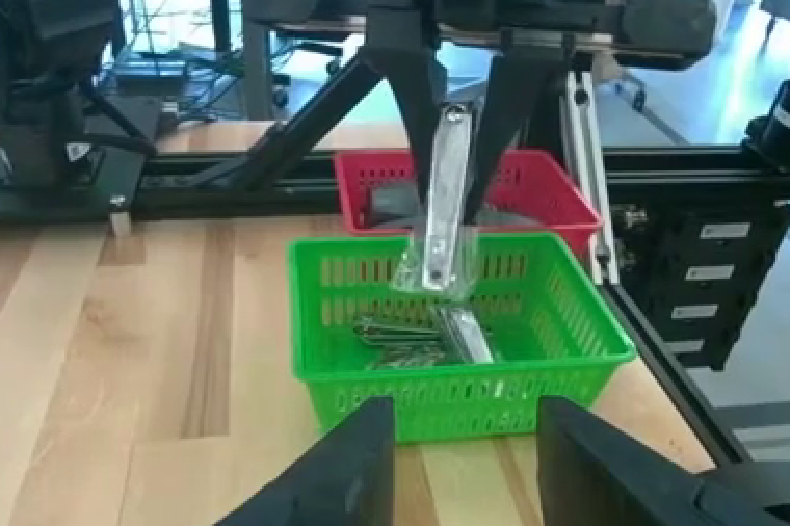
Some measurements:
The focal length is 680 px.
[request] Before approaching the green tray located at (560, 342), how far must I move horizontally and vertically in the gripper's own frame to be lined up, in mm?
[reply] right 67 millimetres and down 84 millimetres
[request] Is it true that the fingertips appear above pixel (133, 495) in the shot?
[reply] yes
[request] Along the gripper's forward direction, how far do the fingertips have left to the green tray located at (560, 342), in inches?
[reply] 9.3 inches
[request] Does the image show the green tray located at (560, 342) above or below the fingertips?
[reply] above
